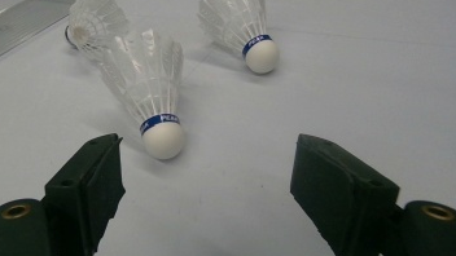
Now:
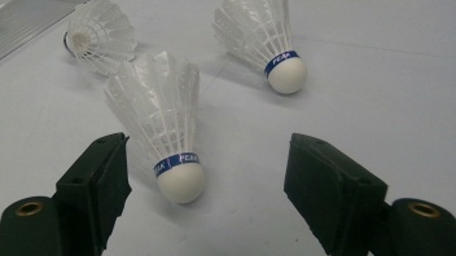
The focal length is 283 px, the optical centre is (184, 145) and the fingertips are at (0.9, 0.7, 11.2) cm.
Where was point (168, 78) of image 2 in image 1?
[153, 51]
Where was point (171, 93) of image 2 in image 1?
[156, 64]
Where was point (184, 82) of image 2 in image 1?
[168, 56]
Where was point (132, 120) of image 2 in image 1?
[122, 88]
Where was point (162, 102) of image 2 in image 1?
[147, 72]
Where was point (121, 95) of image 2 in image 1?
[112, 66]
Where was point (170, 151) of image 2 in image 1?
[153, 113]
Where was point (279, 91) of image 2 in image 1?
[254, 70]
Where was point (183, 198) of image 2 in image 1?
[165, 154]
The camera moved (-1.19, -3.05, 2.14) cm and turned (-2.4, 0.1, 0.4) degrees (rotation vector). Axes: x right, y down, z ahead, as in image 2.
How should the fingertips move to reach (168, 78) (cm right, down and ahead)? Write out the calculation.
Same point in image 1: (153, 51)
Lens distortion: small
With the camera's turn undone = (153, 51) rotated by (2.4, -0.1, -0.4) degrees = (151, 38)
Disparity in y = 38 − 78 = -40 px
Pixels from centre = 38 − 145 = -107 px
Depth = (focal length × move down − pixels from centre × move ahead) ÷ disparity = (283 × (-3.05) − (-107) × 2.14) ÷ (-40) = (-863.15 − (-228.98)) ÷ (-40) = -634.17 ÷ (-40) = 15.9 cm
Right of the camera = (x − centre x) × depth ÷ focal length = (168 − 184) × 15.9 ÷ 283 = -0.9 cm
Down from the camera = (y − centre y) × depth ÷ focal length = (78 − 145) × 15.9 ÷ 283 = -3.8 cm
From the fingertips = (right, down, depth) − fingertips = (-0.9, -3.8, 15.9) − (0.9, 0.7, 11.2) = (-1.8, -4.5, 4.7) cm
Would closing now pinch that exact spot? no
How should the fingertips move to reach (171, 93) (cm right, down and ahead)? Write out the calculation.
Same point in image 1: (156, 64)
Lens distortion: small
With the camera's turn undone = (156, 64) rotated by (2.4, -0.1, -0.4) degrees = (155, 51)
Disparity in y = 51 − 93 = -42 px
Pixels from centre = 51 − 145 = -94 px
Depth = (focal length × move down − pixels from centre × move ahead) ÷ disparity = (283 × (-3.05) − (-94) × 2.14) ÷ (-42) = (-863.15 − (-201.16)) ÷ (-42) = -661.99 ÷ (-42) = 15.8 cm
Right of the camera = (x − centre x) × depth ÷ focal length = (171 − 184) × 15.8 ÷ 283 = -0.7 cm
Down from the camera = (y − centre y) × depth ÷ focal length = (93 − 145) × 15.8 ÷ 283 = -2.9 cm
From the fingertips = (right, down, depth) − fingertips = (-0.7, -2.9, 15.8) − (0.9, 0.7, 11.2) = (-1.6, -3.6, 4.6) cm
Would closing now pinch that exact spot? no
